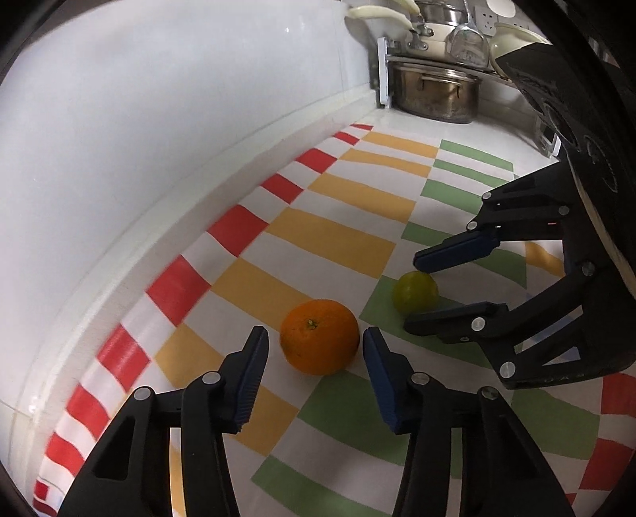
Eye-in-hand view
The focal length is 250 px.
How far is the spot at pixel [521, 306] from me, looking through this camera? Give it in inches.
3.0
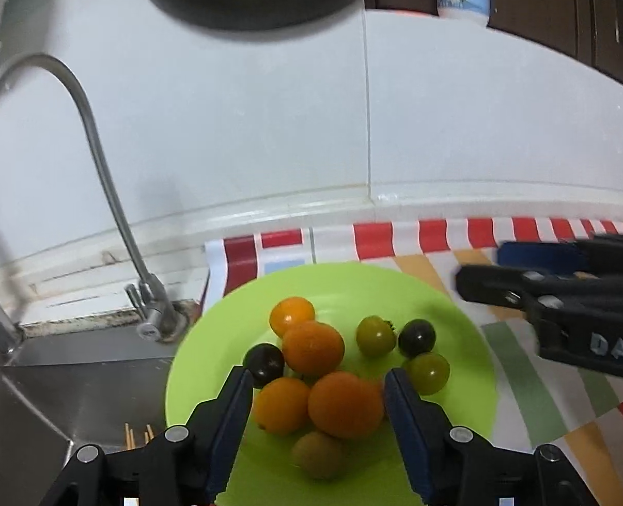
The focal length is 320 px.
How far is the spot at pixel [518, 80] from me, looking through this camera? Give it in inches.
10.5
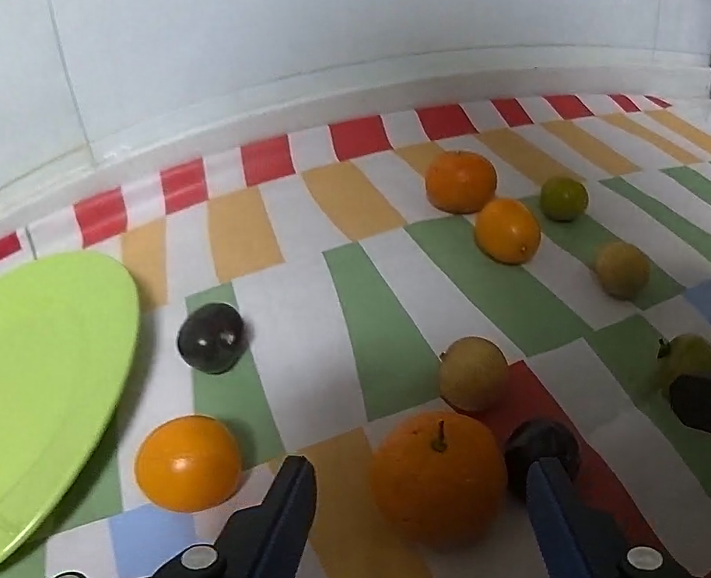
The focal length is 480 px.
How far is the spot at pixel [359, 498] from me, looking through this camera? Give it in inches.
5.8
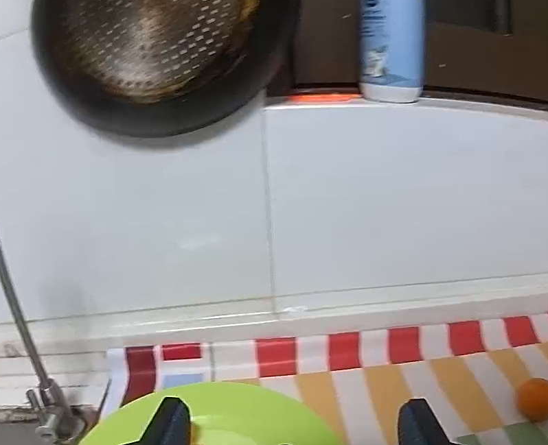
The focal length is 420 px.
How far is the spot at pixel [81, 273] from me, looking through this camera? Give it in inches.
15.6
